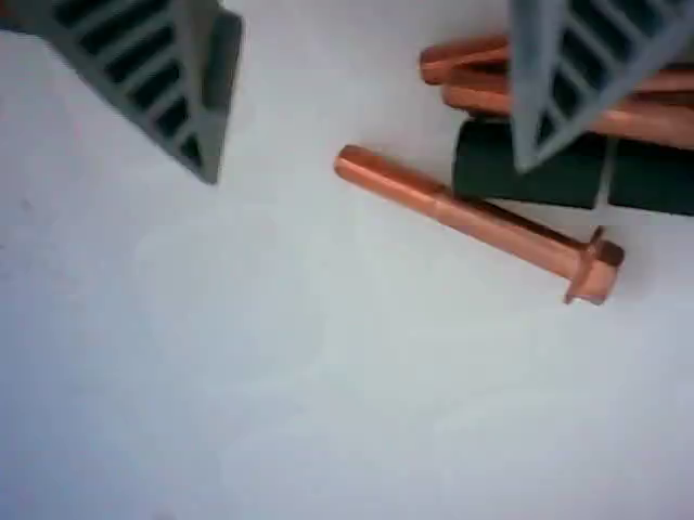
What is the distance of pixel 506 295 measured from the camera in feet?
0.74

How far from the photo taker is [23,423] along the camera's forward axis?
0.679ft

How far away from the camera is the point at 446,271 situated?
22.6cm

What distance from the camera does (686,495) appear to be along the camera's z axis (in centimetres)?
22.5

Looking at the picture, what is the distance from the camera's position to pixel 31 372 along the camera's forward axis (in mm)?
212

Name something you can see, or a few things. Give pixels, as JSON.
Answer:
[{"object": "loose bolt", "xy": [477, 222]}, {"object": "black sleeves", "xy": [553, 179]}]
